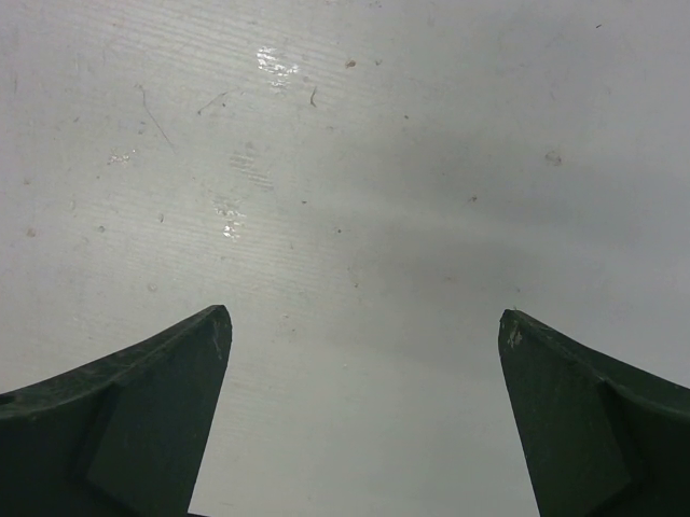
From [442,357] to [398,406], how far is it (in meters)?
0.049

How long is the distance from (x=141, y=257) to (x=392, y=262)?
158 mm

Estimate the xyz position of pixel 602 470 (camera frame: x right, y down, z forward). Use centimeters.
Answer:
(4.6, 3.8, 8.0)

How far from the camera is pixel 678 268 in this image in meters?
0.292

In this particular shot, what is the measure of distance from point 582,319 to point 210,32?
290 millimetres

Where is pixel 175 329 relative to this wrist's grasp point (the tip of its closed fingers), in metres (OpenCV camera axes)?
(-0.049, 0.000, -0.028)

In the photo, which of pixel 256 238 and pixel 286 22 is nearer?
pixel 286 22

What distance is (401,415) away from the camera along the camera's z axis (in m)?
0.329

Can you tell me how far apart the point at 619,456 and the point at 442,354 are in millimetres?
244

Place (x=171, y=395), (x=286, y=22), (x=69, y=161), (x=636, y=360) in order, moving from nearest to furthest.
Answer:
(x=171, y=395) → (x=286, y=22) → (x=69, y=161) → (x=636, y=360)

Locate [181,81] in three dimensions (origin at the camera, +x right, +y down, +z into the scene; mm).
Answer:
(-92, -101, 270)

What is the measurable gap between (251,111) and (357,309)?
138 mm

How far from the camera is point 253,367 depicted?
0.322 m

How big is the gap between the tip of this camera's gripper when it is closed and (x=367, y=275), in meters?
0.151

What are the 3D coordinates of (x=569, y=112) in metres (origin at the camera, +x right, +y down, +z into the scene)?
(0.133, -0.086, 0.267)

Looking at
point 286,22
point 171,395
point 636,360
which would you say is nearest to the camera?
point 171,395

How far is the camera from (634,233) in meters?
0.286

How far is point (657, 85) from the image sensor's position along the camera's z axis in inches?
10.25

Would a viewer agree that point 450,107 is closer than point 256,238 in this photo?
Yes

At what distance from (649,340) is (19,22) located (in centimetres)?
43.1

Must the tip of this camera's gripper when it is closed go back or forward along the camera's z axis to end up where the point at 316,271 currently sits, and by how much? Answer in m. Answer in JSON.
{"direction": "forward", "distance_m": 0.151}

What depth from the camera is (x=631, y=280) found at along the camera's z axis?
0.968 ft

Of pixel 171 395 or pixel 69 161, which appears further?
pixel 69 161

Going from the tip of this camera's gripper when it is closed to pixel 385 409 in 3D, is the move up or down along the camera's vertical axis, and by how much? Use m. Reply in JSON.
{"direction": "down", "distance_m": 0.089}

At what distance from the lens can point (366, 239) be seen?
11.54 inches

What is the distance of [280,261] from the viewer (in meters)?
0.299

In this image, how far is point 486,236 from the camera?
0.290m
